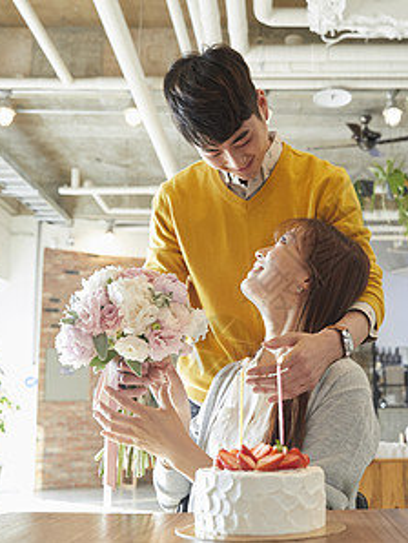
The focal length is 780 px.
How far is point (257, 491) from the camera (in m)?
0.94
